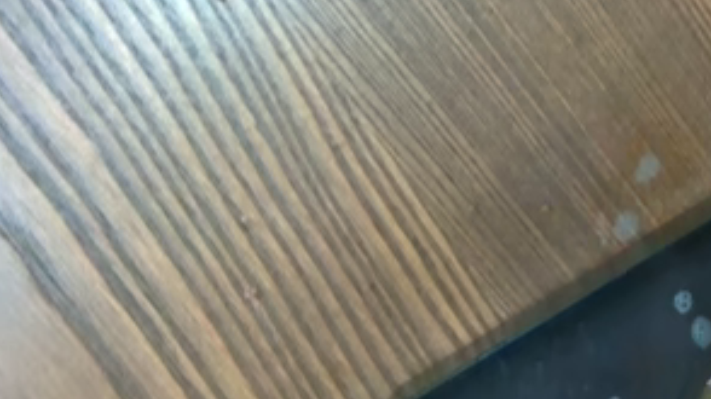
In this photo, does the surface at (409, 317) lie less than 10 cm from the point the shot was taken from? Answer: Nope
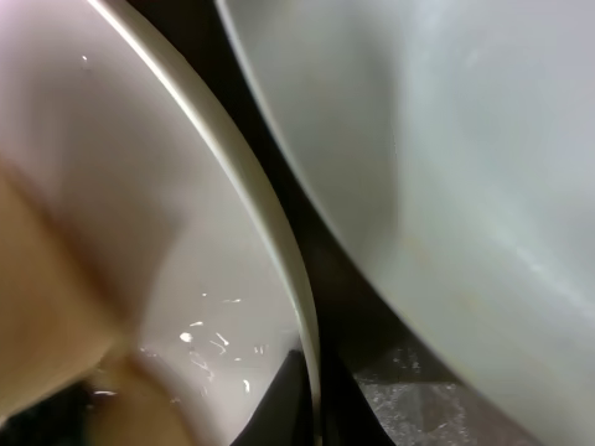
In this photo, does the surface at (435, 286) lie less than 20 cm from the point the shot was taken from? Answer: Yep
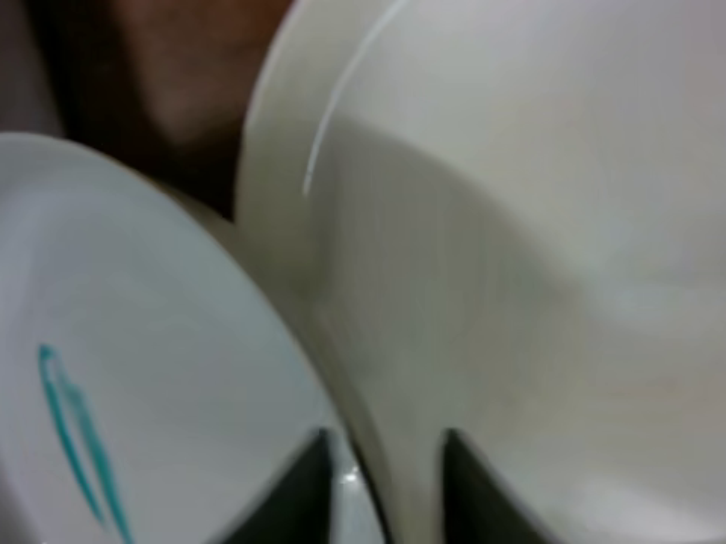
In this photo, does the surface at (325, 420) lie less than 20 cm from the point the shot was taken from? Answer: Yep
